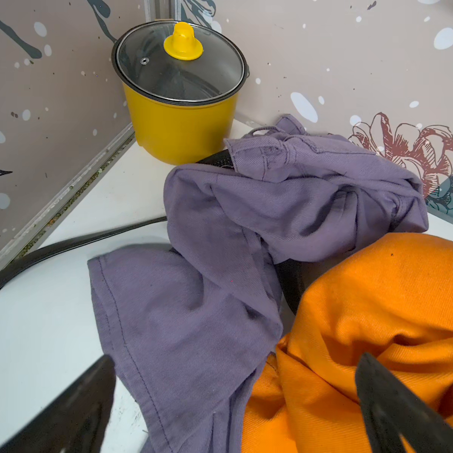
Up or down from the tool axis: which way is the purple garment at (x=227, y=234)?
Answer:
down
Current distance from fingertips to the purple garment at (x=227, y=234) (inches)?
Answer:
7.8 inches
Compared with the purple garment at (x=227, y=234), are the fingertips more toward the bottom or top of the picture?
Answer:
bottom
